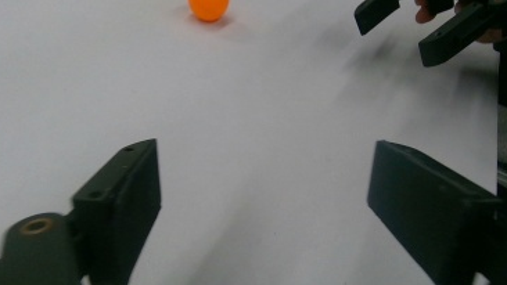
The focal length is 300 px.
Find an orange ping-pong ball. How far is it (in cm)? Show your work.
Pixel: (211, 8)
Opposite edges: (190, 5), (226, 5)
Apparent span = 226 - 190 = 36 px
Real span ≈ 3.4 cm
Distance from the camera = focal length × real span / apparent span = 300 × 3.4 / 36 = 28.3 cm
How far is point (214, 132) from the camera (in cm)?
20.7
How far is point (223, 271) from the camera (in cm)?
14.8
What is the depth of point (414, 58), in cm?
29.9
